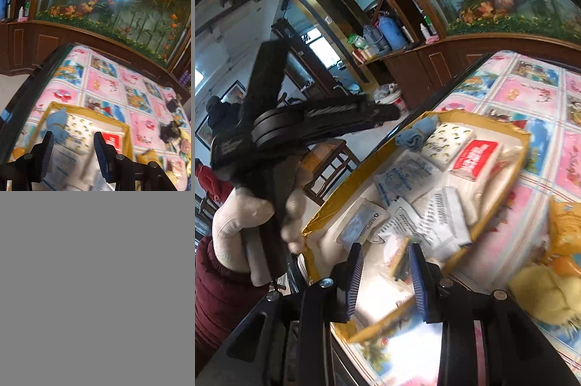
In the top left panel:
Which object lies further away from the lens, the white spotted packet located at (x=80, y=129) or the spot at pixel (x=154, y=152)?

the spot at pixel (x=154, y=152)

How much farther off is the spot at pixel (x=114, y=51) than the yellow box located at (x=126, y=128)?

96.2 cm

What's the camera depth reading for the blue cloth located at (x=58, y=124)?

18.7 cm

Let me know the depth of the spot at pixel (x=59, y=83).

31.4 cm

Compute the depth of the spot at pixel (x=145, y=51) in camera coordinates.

127.9 cm

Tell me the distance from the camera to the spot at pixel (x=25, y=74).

133.8 cm

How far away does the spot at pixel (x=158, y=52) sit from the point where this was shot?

128.3 cm

